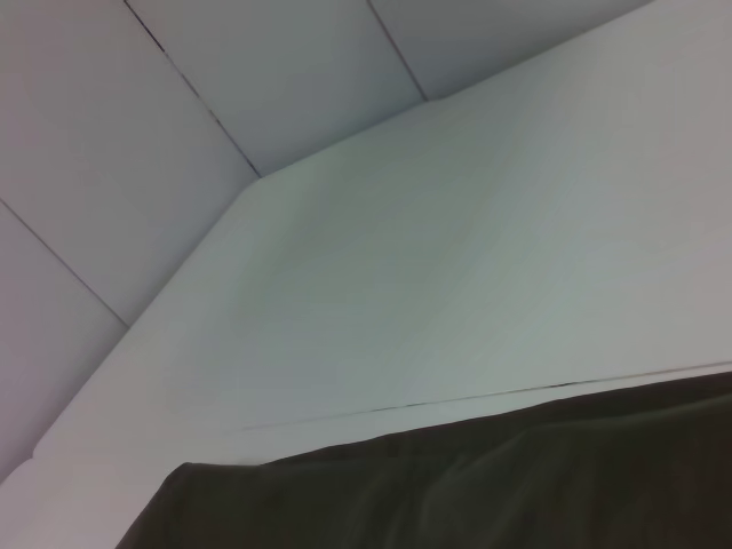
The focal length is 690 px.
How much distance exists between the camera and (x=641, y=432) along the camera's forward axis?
0.355 meters

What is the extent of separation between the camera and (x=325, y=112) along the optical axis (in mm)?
1092

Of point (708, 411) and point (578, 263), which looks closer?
point (708, 411)

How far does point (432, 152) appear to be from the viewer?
0.839 metres

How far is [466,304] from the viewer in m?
0.542

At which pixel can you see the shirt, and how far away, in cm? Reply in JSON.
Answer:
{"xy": [480, 486], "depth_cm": 38.8}

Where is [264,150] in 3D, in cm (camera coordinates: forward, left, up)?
(120.5, 18.7, 22.2)

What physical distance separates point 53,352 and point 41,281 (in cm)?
9.7

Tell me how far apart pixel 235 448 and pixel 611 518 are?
1.110 ft

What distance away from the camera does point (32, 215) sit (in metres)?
0.947

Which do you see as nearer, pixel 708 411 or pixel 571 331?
pixel 708 411

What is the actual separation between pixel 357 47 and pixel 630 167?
0.545m

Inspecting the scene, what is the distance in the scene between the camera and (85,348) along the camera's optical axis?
977mm

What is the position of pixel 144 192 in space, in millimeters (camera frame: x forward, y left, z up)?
(1085, 355, 133)

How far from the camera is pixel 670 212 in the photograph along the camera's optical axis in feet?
1.591

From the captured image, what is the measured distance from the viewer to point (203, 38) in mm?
1088

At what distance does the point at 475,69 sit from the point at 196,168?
49.7 cm

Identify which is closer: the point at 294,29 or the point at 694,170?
the point at 694,170
